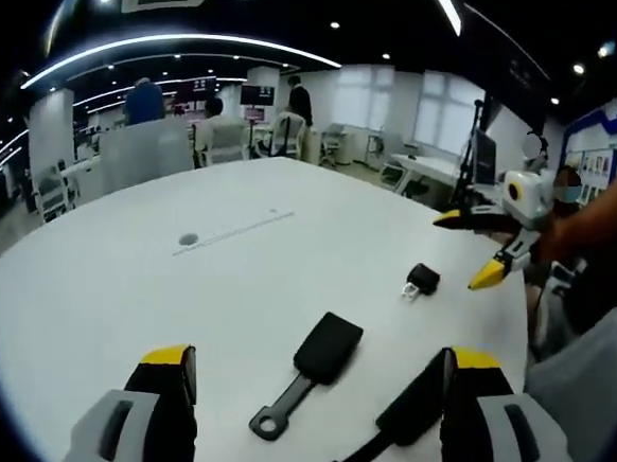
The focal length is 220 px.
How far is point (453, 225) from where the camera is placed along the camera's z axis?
28.2 cm

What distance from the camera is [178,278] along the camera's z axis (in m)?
0.31

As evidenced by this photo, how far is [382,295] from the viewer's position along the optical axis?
0.32 meters

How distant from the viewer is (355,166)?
4.00m

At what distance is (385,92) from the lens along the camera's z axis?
368.6 cm

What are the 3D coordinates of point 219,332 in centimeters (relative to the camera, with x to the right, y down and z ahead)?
(-11.0, 12.3, 24.0)

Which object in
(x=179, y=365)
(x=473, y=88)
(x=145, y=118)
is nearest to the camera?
(x=179, y=365)

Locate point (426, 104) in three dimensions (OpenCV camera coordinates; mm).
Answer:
(2123, -2350, 3209)

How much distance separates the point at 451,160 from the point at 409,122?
104.9 cm

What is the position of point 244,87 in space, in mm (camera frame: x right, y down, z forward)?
(-1050, -2322, 2977)

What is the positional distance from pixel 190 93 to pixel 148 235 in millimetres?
3405

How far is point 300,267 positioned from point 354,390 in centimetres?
21.6

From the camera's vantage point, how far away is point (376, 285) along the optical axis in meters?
0.34

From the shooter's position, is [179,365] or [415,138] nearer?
[179,365]

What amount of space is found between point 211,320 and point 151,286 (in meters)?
0.13

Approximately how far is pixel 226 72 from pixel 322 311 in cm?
642.9

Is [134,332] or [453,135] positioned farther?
[453,135]

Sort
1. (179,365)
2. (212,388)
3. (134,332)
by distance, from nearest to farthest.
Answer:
(179,365)
(212,388)
(134,332)

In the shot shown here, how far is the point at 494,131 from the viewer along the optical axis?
2264 mm

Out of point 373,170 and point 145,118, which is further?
point 373,170

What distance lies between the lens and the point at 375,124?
13.209 feet

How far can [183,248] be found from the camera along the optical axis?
14.90 inches

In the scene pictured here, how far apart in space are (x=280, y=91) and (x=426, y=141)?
12.921 feet
